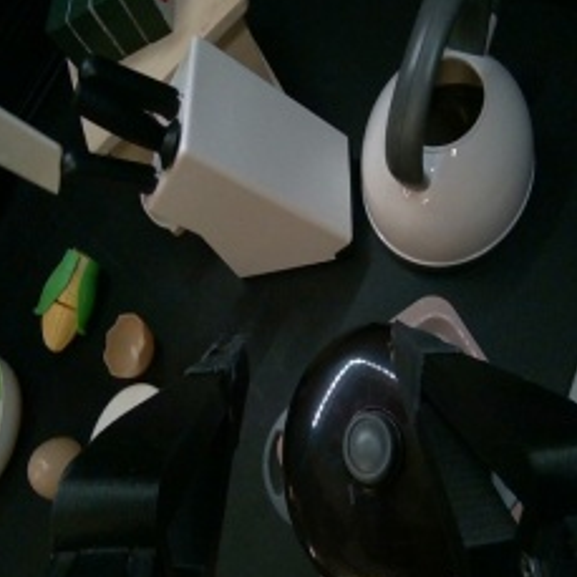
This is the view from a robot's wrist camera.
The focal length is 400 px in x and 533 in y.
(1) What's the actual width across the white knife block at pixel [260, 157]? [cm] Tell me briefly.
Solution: It measures about 12.6 centimetres.
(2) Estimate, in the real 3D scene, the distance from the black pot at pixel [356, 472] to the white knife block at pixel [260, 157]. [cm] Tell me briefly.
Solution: Straight line: 15.6 centimetres.
